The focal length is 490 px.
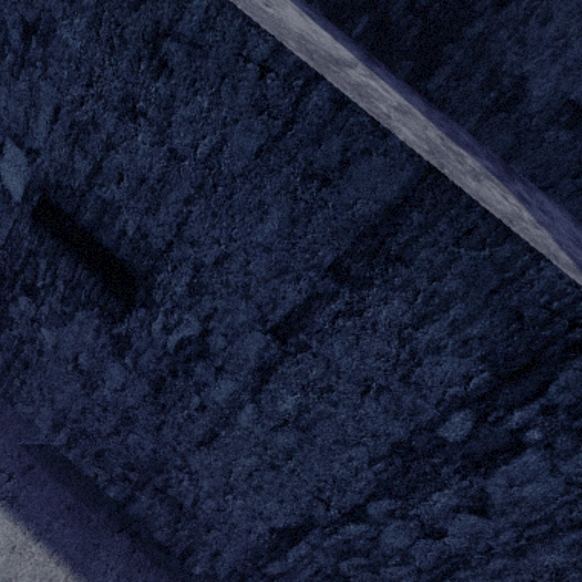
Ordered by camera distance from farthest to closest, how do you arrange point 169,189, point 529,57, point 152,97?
point 529,57, point 169,189, point 152,97

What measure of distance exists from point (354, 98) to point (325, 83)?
0.15 metres

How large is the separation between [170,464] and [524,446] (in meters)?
2.25

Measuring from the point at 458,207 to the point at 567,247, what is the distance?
94 centimetres

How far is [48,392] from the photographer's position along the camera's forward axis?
11.8 ft

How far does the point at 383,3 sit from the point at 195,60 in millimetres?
2527

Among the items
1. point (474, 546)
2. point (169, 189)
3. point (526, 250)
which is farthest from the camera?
point (474, 546)

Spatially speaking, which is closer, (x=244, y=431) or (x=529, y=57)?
(x=244, y=431)

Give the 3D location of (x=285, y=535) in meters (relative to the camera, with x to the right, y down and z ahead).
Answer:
(-0.04, 1.61, 3.31)

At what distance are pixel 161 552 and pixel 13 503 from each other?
1.35m

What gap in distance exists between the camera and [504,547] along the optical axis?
275 cm

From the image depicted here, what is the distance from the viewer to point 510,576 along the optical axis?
281 cm

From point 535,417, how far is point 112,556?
12.3 ft

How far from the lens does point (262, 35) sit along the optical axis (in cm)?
215

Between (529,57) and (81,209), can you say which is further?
(529,57)

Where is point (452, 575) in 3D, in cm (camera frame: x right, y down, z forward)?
(94, 165, 295)

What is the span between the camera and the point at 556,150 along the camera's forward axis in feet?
13.4

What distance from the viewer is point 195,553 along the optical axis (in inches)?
146

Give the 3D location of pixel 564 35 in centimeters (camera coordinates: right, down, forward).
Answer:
(208, -195, 376)

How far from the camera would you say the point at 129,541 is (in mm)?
4472

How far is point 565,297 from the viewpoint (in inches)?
84.8

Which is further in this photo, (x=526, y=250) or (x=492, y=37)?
(x=492, y=37)

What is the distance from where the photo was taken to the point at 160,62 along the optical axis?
7.71 feet
